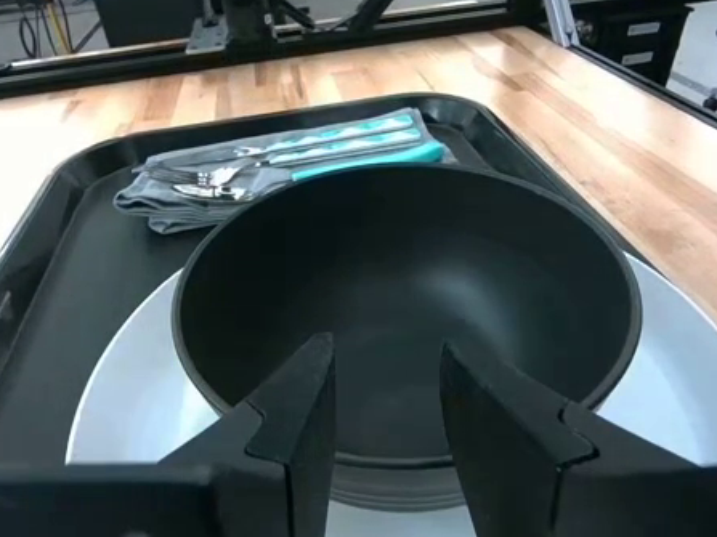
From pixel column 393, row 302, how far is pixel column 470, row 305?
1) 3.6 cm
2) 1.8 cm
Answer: 1
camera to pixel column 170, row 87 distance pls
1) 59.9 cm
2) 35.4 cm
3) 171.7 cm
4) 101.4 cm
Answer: 1
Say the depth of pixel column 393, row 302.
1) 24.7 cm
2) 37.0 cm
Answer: 1
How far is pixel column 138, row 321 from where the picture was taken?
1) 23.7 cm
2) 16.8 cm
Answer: 1
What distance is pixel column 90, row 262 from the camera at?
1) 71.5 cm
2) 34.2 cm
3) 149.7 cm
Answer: 2
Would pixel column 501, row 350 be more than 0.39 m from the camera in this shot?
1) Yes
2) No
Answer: 2
